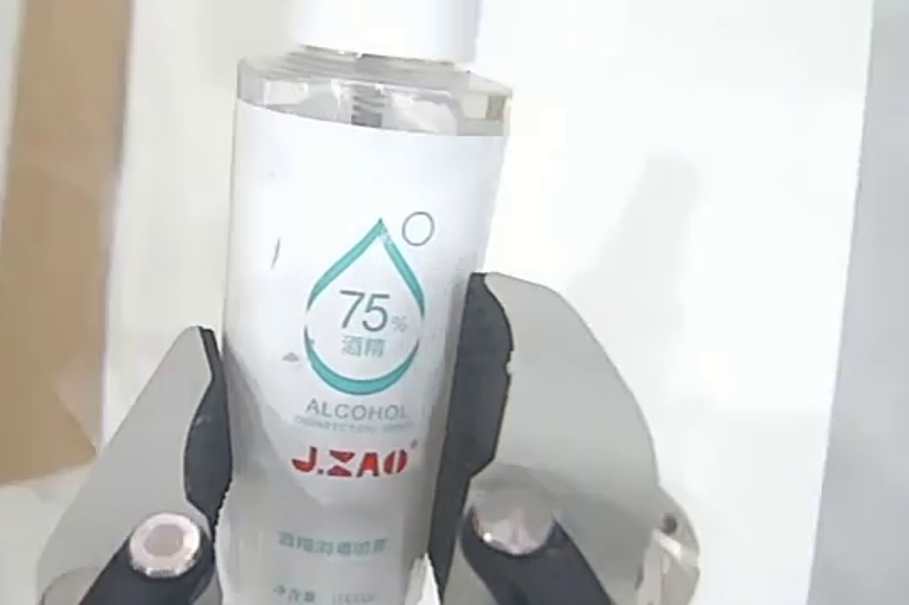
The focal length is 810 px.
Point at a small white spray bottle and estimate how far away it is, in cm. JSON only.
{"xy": [367, 135], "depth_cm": 10.1}
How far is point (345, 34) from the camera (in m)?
0.10
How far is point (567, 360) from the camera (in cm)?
10.4
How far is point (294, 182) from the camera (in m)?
0.10
